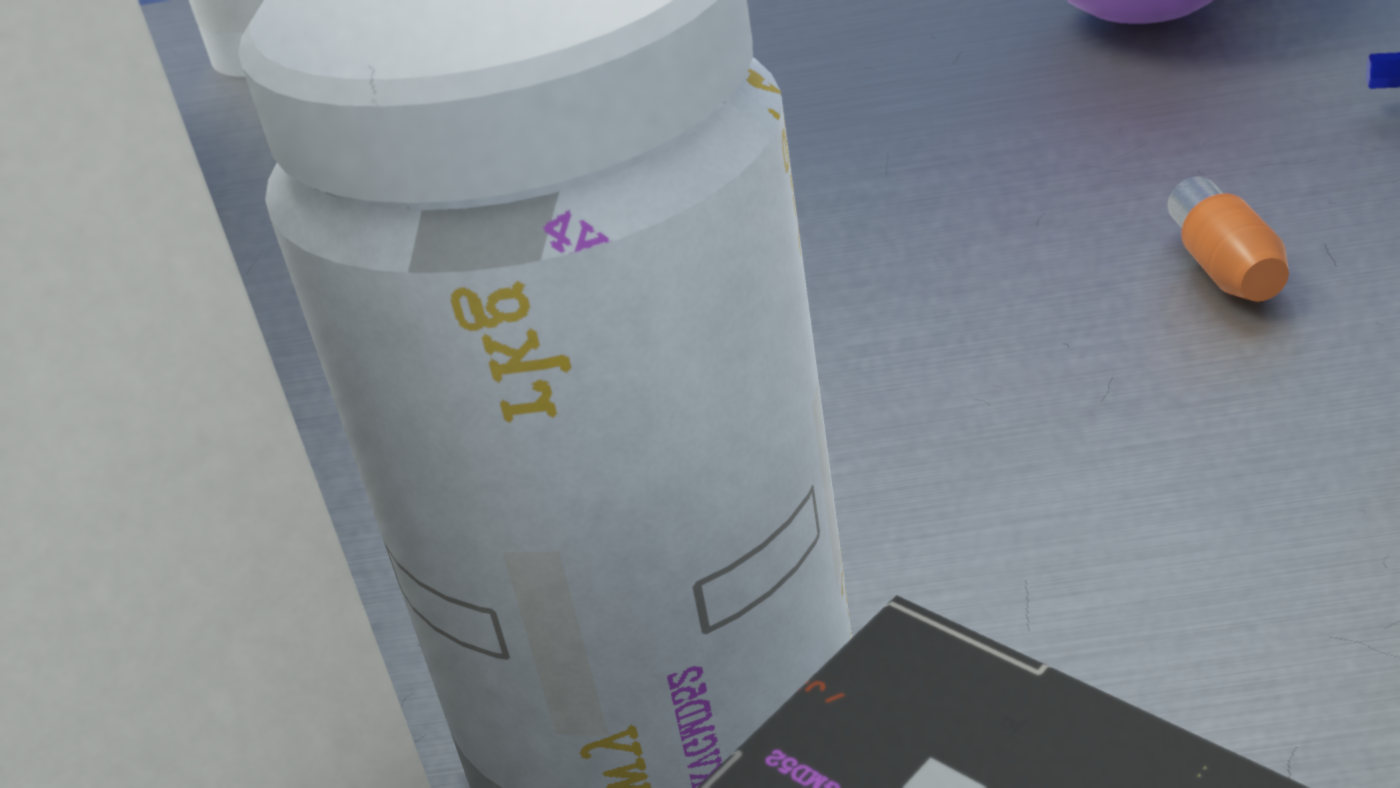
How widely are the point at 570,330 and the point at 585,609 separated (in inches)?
1.58

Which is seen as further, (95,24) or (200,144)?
(200,144)

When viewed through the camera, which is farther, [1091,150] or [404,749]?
[1091,150]

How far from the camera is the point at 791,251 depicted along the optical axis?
18.8cm

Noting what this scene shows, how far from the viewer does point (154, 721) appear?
146 millimetres

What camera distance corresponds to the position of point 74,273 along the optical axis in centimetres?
12.3

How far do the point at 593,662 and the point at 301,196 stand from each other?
0.220ft

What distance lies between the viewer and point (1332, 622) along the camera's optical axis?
24.5 centimetres

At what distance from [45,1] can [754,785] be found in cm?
8.8

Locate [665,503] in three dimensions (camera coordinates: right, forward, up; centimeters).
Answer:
(-0.4, 18.4, -1.3)

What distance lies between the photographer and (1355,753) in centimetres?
22.4

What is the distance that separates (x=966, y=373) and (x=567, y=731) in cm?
13.9

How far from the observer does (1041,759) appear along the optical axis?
14.0 centimetres

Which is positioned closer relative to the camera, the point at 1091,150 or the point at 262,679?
the point at 262,679

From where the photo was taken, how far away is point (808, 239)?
1.204 ft

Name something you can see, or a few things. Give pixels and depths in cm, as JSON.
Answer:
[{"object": "jar", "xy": [566, 363], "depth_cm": 17.1}]

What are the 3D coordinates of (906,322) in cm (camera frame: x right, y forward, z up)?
(4.4, 33.2, 1.5)

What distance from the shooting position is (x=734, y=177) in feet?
0.563
